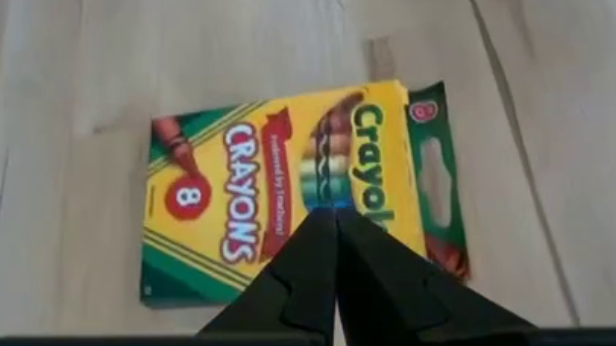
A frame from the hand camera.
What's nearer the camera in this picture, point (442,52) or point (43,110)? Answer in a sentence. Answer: Point (442,52) is nearer.
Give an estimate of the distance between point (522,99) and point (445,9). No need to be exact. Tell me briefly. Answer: Close to 5 centimetres.
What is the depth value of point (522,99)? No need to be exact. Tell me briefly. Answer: Roughly 17 centimetres.
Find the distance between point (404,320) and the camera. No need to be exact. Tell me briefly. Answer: Close to 7 centimetres.
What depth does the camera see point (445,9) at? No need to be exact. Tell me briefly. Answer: 19 centimetres from the camera.
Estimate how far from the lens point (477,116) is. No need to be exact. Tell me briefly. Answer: 17 centimetres or so.
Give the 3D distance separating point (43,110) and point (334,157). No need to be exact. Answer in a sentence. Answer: The distance is about 14 centimetres.
